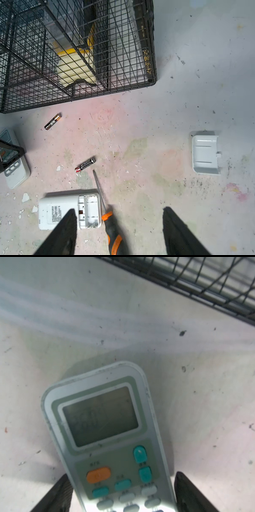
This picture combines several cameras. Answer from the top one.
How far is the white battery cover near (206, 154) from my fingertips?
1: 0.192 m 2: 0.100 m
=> 1
